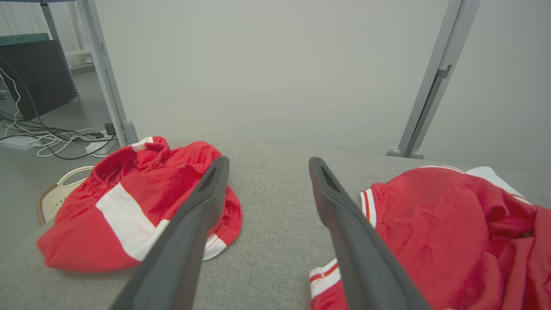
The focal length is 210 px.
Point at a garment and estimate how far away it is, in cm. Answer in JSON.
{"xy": [115, 213], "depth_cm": 19.8}
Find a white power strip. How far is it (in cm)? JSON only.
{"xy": [94, 145], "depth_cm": 102.4}
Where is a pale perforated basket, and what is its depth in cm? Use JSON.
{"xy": [52, 197], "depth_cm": 57.1}
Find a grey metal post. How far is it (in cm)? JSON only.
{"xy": [50, 25], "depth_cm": 132.6}
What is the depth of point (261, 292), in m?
0.172
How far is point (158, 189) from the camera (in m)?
0.213
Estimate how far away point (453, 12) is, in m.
0.475
